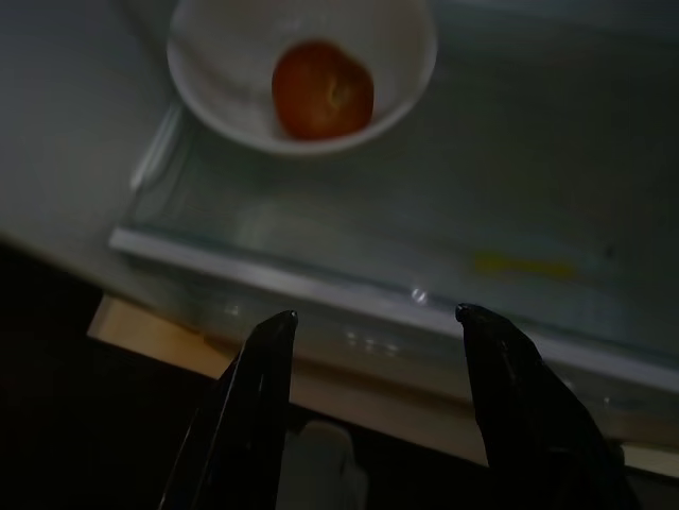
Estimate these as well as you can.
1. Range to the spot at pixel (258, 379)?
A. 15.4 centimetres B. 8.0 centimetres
B
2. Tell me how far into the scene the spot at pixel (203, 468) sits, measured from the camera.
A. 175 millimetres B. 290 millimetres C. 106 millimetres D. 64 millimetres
D
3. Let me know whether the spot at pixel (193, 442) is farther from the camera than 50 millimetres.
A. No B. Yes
B
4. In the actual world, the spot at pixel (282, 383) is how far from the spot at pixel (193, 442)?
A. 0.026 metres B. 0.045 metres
A
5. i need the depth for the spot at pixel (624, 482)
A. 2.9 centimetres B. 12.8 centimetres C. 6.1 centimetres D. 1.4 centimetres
C
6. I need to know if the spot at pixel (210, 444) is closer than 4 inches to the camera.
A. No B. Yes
B
